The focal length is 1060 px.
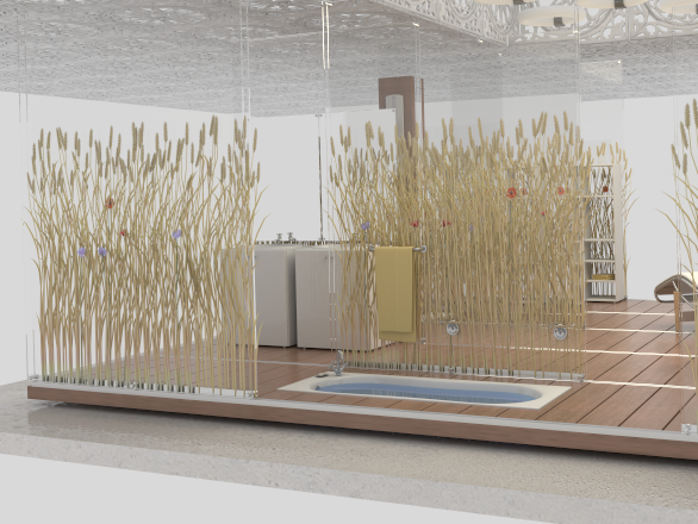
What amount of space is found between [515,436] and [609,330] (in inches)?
147

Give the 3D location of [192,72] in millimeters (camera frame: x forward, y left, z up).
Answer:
(6456, 969, 1173)

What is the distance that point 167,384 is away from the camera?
670 centimetres

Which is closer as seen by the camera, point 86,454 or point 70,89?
point 86,454

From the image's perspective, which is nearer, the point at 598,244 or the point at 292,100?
the point at 292,100

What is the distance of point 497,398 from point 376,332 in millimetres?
1168

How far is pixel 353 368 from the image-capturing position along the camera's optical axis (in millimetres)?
7490

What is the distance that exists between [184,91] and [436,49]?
1.75m

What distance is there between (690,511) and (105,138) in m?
4.18

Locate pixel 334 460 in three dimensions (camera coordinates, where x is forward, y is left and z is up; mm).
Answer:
(5607, 80, -1039)

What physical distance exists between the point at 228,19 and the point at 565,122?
2.21 m

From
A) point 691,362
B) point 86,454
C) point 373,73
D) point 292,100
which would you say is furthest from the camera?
point 292,100

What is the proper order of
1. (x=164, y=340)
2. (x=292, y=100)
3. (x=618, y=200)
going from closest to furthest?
(x=164, y=340) → (x=292, y=100) → (x=618, y=200)

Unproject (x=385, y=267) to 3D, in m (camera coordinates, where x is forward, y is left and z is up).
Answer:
(7.24, -0.25, -0.04)

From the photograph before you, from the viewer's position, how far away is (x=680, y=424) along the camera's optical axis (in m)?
5.53

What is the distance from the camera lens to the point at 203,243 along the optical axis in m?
6.50

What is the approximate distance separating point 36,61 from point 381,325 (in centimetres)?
295

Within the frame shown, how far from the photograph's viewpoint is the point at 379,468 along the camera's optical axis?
5.42 meters

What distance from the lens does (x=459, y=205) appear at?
23.2 feet

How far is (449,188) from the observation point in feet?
23.2

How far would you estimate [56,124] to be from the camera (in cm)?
697

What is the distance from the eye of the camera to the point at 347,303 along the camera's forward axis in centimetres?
749

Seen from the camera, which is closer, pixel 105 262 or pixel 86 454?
pixel 86 454
